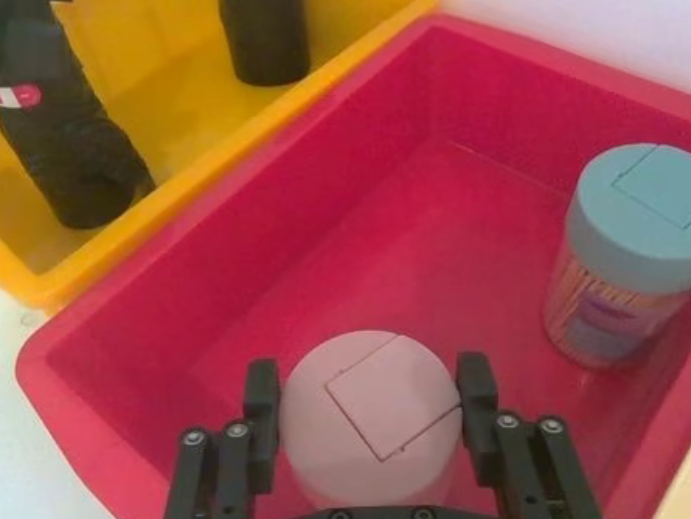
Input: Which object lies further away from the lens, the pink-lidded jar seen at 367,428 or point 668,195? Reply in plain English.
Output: Point 668,195, I'd say.
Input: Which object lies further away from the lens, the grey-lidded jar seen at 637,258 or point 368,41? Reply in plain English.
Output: Point 368,41, I'd say.
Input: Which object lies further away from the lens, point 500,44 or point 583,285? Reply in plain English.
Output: Point 500,44, I'd say.
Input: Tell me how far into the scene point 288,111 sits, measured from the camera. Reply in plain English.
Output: 25.6 cm from the camera.
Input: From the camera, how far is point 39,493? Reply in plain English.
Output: I'd estimate 24.4 cm.
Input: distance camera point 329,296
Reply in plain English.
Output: 28.2 cm from the camera.
